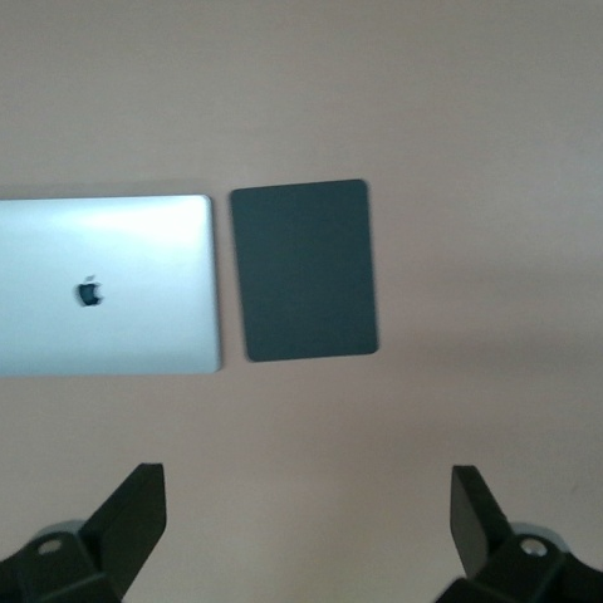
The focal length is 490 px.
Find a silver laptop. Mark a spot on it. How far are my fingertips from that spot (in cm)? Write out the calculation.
Where the fingertips would meet: at (307, 490), depth ≈ 16.4 cm
Silver laptop: at (78, 285), depth ≈ 58.0 cm
Forward = object depth - fingertip depth = 58.0 - 16.4 = 41.6 cm
Right of the fingertips ≈ -30.1 cm
Down from the fingertips ≈ -8.8 cm
Distance = sqrt(forward^2 + right^2 + down^2) = sqrt(41.6^2 + (-30.1)^2 + (-8.8)^2) = 52.1 cm
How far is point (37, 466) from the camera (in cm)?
62.2
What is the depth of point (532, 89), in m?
0.549
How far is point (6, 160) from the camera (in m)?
0.561
